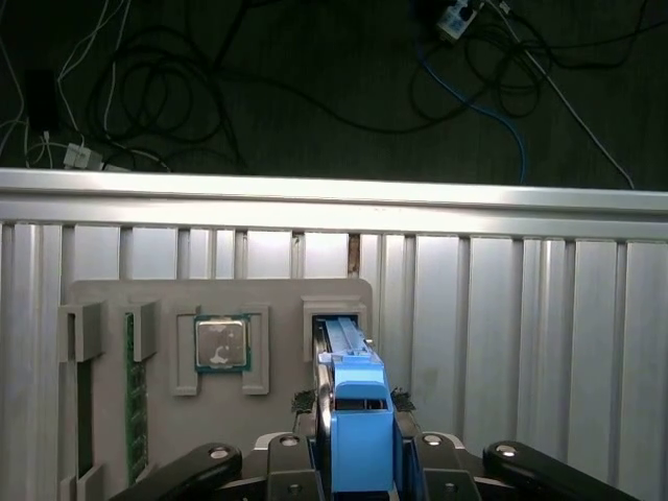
**What is the direct line distance between the grey holder at (271, 297) and the ribbed desk at (522, 344)?**
roughly 0.185m

**What is the direct line distance between the disk at (344, 350) and point (605, 240)?**
roughly 0.243m

**What is the direct line distance between the processor chip at (221, 344) and point (175, 152)?**
roughly 0.954m

**What is the direct line distance between point (95, 229) and point (185, 402)?**
roughly 0.134m

**What is the direct line distance between point (347, 92) and point (1, 304)?**
roughly 0.984m

**What depth does the camera see the processor chip at (221, 344) at?**
It's about 0.269m away.

**Is point (295, 189) nearer to the camera than the disk at (344, 350), or the other way round?**
Going with the disk at (344, 350).

**For point (605, 240) and point (347, 92), whose distance to the camera is larger?**
It would be point (347, 92).

